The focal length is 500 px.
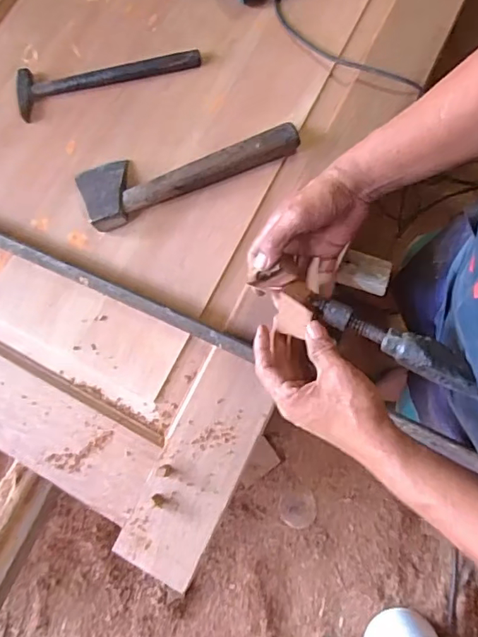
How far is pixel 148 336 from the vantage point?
0.674 meters

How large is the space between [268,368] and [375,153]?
23.1cm

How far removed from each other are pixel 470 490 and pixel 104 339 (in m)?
0.467

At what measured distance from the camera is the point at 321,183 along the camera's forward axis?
0.473 meters

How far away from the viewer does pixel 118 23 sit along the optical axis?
783 mm

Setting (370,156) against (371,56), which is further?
(371,56)

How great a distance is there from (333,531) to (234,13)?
1158mm

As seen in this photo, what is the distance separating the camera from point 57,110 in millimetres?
753

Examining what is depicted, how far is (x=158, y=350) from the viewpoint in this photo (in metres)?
0.672

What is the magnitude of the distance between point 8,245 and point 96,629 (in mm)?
1012

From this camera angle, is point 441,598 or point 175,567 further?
point 441,598

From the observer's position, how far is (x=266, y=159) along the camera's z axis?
67.5cm

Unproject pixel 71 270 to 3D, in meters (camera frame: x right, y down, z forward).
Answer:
(-0.218, -0.070, 0.677)

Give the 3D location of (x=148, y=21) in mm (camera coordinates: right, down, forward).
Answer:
(-149, -495, 778)

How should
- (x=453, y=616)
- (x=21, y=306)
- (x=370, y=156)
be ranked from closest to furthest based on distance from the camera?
(x=370, y=156), (x=21, y=306), (x=453, y=616)

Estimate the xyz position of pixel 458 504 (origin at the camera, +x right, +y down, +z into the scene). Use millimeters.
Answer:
(168, 137, 397)

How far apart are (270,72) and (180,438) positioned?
0.541 metres

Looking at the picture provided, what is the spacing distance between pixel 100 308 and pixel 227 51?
0.436 m

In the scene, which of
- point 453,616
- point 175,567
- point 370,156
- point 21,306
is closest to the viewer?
point 370,156

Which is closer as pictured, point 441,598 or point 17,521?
point 17,521

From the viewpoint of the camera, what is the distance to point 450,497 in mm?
402

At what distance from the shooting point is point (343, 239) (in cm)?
53.0

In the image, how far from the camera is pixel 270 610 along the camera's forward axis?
1273mm
